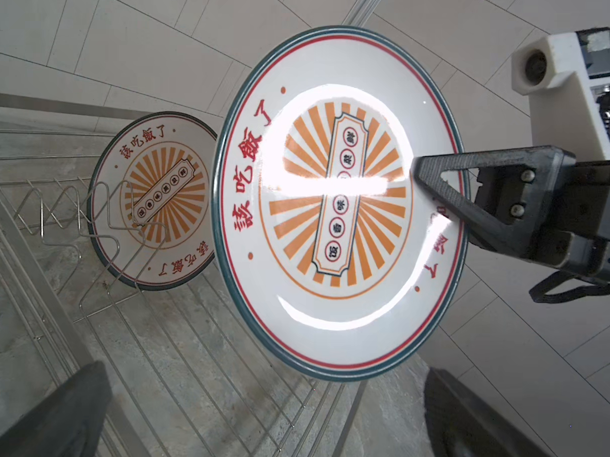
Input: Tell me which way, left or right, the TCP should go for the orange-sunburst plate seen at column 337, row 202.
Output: Right.
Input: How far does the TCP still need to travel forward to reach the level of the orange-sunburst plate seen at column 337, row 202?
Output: 11.0 cm.
